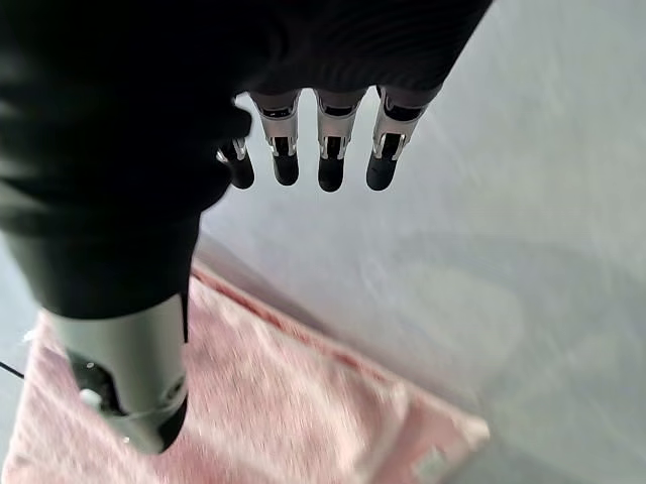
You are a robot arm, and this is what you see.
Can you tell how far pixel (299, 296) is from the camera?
The depth is 13.7 in.
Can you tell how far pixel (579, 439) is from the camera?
The depth is 12.9 in.
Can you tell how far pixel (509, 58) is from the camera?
The depth is 10.1 in.
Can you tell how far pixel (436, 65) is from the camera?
The depth is 3.1 in.
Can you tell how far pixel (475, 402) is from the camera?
The depth is 13.4 in.
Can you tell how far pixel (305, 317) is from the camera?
The depth is 13.9 in.
